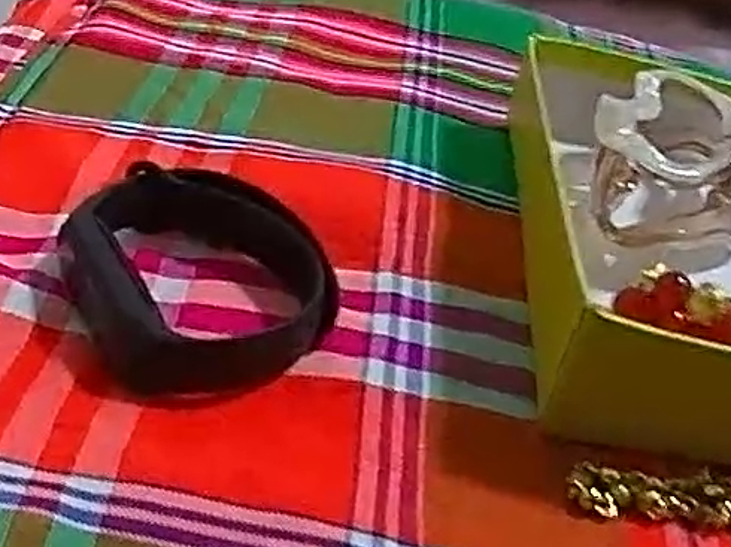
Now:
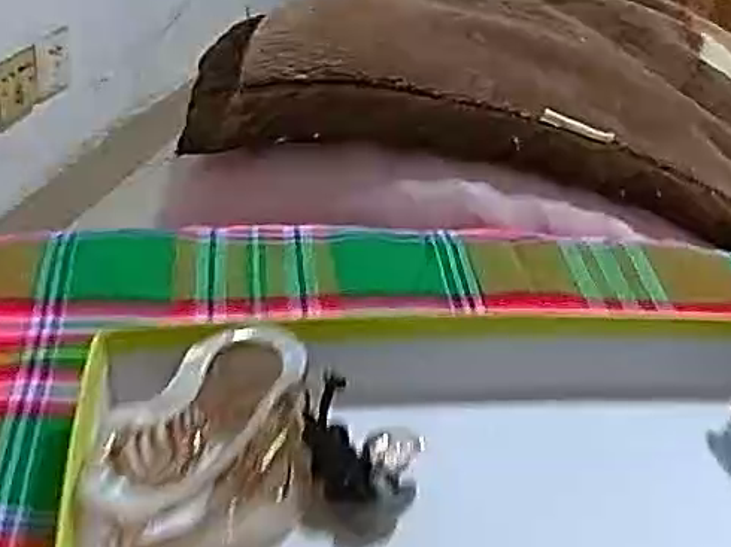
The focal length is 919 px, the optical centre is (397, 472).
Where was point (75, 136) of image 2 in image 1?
hidden
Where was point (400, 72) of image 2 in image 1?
out of view
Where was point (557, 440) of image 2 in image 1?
out of view
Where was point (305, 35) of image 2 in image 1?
out of view
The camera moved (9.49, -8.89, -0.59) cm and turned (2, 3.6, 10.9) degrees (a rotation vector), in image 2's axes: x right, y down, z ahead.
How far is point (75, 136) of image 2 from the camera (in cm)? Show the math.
Match in image 1: hidden, so can't triangulate
Depth: about 124.0 cm
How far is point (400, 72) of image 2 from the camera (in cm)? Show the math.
Match in image 1: out of view, so can't triangulate
Depth: about 47.1 cm
